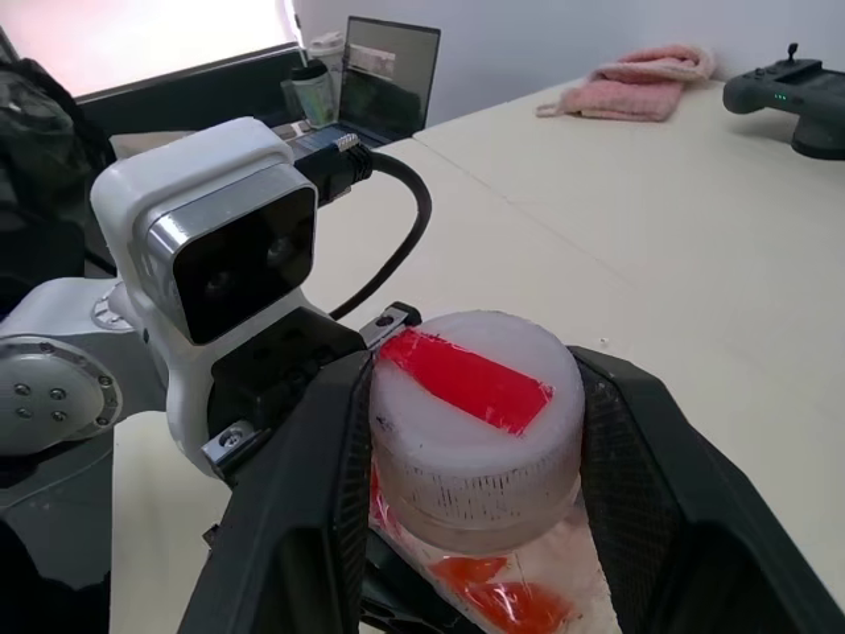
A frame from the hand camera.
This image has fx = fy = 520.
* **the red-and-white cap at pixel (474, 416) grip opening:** 1.3 inches.
